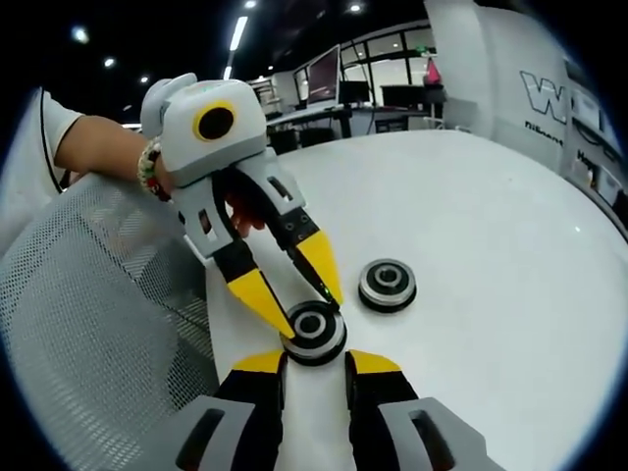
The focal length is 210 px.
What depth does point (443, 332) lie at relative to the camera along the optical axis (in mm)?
119

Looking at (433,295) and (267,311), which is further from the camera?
(433,295)

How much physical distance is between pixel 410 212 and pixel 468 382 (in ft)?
0.655

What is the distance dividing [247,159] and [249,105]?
4.5 cm

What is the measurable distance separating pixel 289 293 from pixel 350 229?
0.330 ft

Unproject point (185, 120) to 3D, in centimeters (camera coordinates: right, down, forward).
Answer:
(-7.8, -7.7, 8.7)

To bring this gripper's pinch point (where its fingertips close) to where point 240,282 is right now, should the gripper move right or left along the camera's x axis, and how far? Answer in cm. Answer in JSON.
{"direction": "left", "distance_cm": 4.8}

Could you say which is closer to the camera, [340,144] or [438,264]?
[438,264]

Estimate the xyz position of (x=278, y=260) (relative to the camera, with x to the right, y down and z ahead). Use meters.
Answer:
(-0.038, 0.011, 0.204)

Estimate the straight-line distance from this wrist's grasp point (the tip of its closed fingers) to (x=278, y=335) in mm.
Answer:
36

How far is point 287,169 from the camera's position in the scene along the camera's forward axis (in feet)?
1.416

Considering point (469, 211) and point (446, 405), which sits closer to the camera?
point (446, 405)

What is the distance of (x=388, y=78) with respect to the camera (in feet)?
8.474

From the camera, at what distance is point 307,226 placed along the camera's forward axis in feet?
0.436

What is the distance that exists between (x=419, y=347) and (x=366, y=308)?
0.050m

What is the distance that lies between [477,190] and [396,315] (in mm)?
285

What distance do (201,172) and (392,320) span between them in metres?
0.173

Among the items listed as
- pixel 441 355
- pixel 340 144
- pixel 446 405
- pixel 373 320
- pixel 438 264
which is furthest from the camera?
pixel 340 144

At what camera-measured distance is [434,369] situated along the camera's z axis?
10.1 cm

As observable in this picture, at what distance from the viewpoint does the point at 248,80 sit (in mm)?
3778

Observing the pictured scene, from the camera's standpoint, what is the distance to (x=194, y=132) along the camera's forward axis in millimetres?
96

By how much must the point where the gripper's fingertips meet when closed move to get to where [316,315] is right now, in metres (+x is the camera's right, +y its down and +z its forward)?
(-0.004, -0.020, 0.003)

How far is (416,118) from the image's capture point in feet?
5.700

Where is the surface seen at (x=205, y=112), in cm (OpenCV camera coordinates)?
(-6.6, -8.2, 9.1)

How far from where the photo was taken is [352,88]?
6.608 ft

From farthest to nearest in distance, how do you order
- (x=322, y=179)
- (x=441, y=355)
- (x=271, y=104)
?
(x=271, y=104)
(x=322, y=179)
(x=441, y=355)

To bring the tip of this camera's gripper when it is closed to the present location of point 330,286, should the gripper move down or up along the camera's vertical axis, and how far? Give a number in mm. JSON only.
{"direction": "up", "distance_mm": 40}
